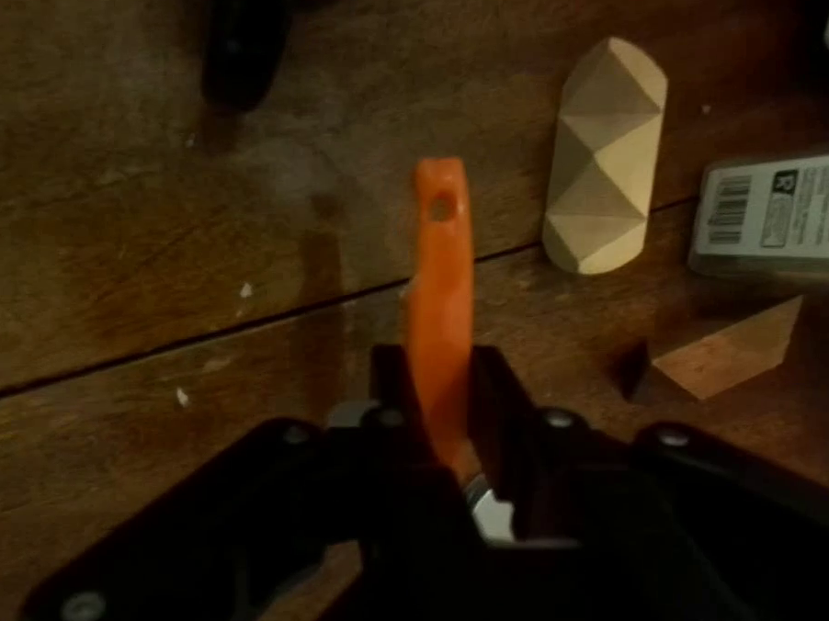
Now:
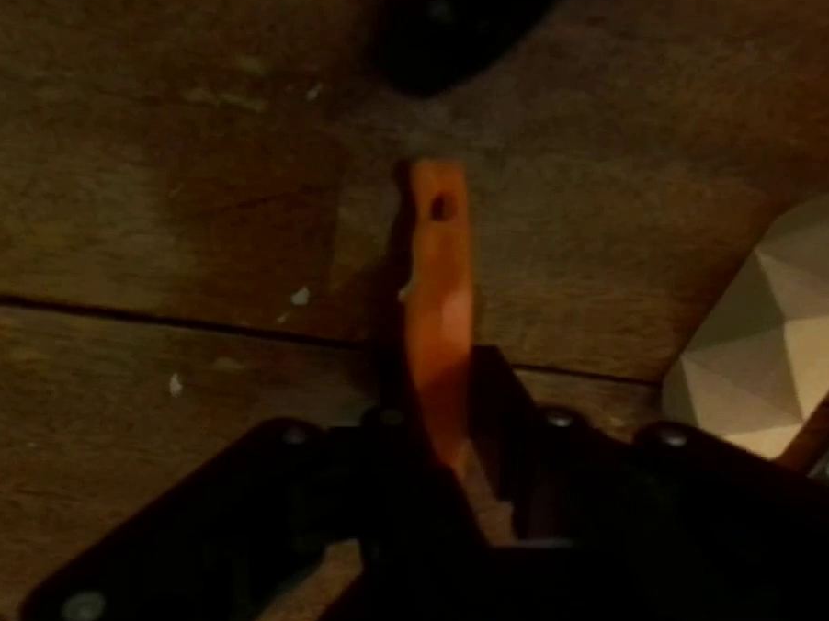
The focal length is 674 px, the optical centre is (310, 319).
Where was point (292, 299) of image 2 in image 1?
[241, 294]
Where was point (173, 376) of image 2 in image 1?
[177, 390]
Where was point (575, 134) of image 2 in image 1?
[389, 91]
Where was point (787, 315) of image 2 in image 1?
[593, 148]
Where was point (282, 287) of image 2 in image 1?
[229, 288]
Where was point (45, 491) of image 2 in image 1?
[120, 523]
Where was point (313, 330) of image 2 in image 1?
[267, 311]
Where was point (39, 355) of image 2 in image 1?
[72, 416]
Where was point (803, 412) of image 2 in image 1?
[642, 211]
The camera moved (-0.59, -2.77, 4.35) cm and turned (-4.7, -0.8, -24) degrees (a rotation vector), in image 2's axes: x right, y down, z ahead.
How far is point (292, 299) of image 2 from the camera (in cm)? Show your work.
Match in image 1: (241, 294)
Lens distortion: small
Without the rotation = (241, 294) rotated by (4.7, 0.8, 24) degrees = (277, 216)
Parallax in y = 216 - 299 = -83 px
Pixels from centre = 216 - 319 = -103 px
Depth = (focal length × move down - pixels from centre × move ahead) / parallax = (674 × (-2.77) - (-103) × 4.35) / (-83) = (-1866.98 - (-448.05)) / (-83) = -1418.93 / (-83) = 17.1 cm
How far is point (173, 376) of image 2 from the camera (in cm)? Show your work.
Match in image 1: (177, 390)
Lens distortion: small
Without the rotation = (177, 390) rotated by (4.7, 0.8, 24) degrees = (181, 278)
Parallax in y = 278 - 376 = -98 px
Pixels from centre = 278 - 319 = -41 px
Depth = (focal length × move down - pixels from centre × move ahead) / parallax = (674 × (-2.77) - (-41) × 4.35) / (-98) = (-1866.98 - (-178.35)) / (-98) = -1688.63 / (-98) = 17.2 cm
